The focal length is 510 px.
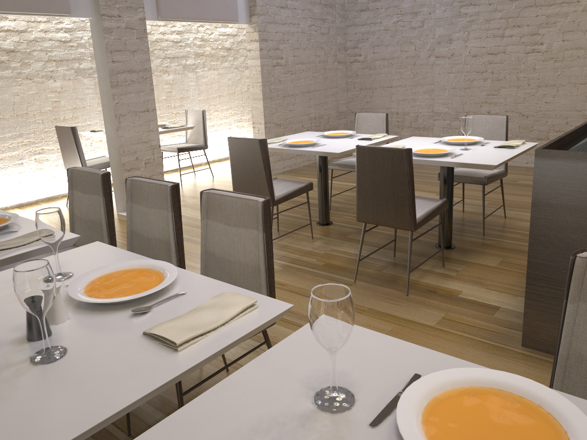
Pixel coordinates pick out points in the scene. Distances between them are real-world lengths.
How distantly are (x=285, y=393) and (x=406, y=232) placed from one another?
3.37 metres

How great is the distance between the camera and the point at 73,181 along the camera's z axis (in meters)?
2.85

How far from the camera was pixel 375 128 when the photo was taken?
5.03 meters

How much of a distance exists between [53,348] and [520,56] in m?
6.43

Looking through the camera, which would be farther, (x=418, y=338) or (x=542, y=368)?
(x=418, y=338)

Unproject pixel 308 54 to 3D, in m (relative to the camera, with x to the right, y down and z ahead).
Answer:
(0.20, -2.02, 7.11)

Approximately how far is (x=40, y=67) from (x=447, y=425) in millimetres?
6116

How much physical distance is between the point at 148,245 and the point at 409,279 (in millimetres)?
1576

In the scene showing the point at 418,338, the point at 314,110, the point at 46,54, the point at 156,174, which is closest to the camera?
the point at 418,338

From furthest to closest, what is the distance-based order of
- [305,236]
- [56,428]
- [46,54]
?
[46,54] → [305,236] → [56,428]

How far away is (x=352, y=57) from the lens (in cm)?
776

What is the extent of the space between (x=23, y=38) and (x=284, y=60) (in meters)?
3.07

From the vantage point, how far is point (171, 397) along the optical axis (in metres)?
2.25

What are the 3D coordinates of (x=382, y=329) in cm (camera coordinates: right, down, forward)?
(48, 70, 274)

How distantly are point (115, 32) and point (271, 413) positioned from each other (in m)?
4.65

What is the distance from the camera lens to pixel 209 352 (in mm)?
1178

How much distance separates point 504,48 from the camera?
6.36 m

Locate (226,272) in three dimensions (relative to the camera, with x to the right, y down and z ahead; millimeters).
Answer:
(-276, 305, 2101)

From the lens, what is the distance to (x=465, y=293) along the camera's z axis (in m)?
3.11

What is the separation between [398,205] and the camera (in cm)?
305

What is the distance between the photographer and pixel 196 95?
24.8 ft

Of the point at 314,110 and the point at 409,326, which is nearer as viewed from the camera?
the point at 409,326
